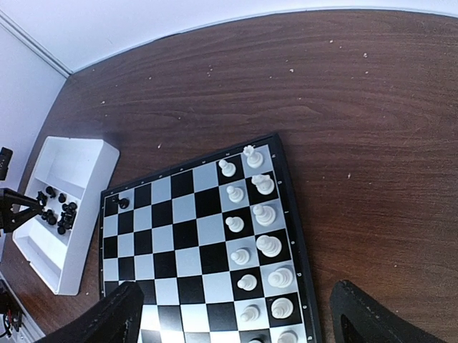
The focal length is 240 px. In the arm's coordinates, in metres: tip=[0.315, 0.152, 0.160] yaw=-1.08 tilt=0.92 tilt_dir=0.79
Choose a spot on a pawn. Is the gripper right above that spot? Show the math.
Pawn: at (227, 168)
Going straight down, the gripper lands at: (290, 286)
Gap right in the picture ≈ -0.056 m
Gap up in the picture ≈ 0.126 m
Picture right, in the arm's axes = (cos(yaw), sin(yaw)) = (cos(-1.08), sin(-1.08)) = (0.471, -0.882)
Picture up, in the arm's axes = (-sin(yaw), cos(yaw)) = (0.882, 0.471)
Move = gap right × picture right + gap up × picture up = -0.056 × (0.471, -0.882) + 0.126 × (0.882, 0.471) = (0.085, 0.109) m
New position = tip + move = (0.315, 0.152) + (0.085, 0.109) = (0.400, 0.261) m
Distance to move = √(0.085² + 0.109²) = 0.138 m
Lined up (within 0.02 m)? 0.138 ≥ 0.02, so no
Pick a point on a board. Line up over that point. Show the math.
Board: at (170, 243)
Going straight down, the gripper lands at: (290, 286)
Gap right in the picture ≈ -0.133 m
Gap up in the picture ≈ 0.050 m
Picture right, in the arm's axes = (cos(yaw), sin(yaw)) = (cos(-1.08), sin(-1.08)) = (0.471, -0.882)
Picture up, in the arm's axes = (-sin(yaw), cos(yaw)) = (0.882, 0.471)
Move = gap right × picture right + gap up × picture up = -0.133 × (0.471, -0.882) + 0.050 × (0.882, 0.471) = (-0.019, 0.141) m
New position = tip + move = (0.315, 0.152) + (-0.019, 0.141) = (0.296, 0.293) m
Distance to move = √((-0.019)² + 0.141²) = 0.142 m
Already lined up (within 0.02 m)? 0.142 ≥ 0.02, so no
